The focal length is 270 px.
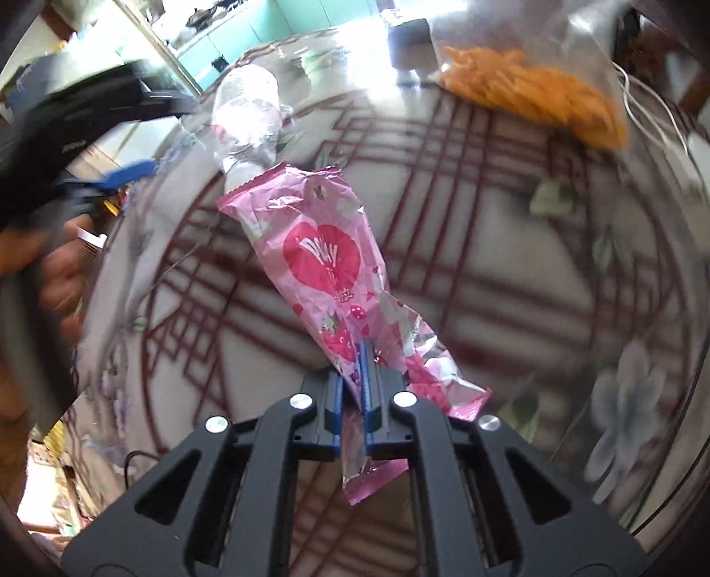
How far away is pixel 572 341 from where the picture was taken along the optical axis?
0.10 meters

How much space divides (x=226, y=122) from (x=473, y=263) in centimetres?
20.0

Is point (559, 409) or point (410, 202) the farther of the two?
point (410, 202)

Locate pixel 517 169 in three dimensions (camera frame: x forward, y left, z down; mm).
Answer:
(144, -106, -71)

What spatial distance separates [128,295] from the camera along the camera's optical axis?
0.22 m

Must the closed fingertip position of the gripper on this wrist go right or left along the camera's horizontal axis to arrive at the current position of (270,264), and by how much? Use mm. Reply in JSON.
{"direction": "left", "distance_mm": 34}

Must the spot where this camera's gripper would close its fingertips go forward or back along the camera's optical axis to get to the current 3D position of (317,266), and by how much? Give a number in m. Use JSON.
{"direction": "back", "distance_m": 0.022}

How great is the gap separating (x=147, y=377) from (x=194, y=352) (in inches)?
2.85

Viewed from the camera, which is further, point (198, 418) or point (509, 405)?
point (198, 418)

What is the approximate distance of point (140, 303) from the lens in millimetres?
206

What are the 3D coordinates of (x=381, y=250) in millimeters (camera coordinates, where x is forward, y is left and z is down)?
(151, -16, -15)

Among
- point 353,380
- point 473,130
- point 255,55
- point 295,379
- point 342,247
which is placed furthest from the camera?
point 255,55

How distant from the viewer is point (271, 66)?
0.30 meters

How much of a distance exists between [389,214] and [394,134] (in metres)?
0.07

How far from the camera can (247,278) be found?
173mm

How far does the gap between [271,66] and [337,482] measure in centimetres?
48.2

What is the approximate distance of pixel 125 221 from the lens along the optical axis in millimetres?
280

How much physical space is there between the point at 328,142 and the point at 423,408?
196 millimetres

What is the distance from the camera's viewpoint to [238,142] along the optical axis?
6.45 inches

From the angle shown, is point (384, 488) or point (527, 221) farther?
point (527, 221)

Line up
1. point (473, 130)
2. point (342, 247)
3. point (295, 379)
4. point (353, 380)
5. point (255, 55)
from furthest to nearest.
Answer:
point (255, 55), point (473, 130), point (295, 379), point (342, 247), point (353, 380)

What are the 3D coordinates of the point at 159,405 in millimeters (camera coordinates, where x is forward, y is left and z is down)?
(161, 156, 102)

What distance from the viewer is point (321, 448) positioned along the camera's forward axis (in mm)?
62

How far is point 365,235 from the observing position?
0.12 m

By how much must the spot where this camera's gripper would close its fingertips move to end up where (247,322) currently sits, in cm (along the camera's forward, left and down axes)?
(3.2, 6.8, -0.8)

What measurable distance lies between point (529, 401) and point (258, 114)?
0.847 feet

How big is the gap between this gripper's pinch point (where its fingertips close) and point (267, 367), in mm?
56
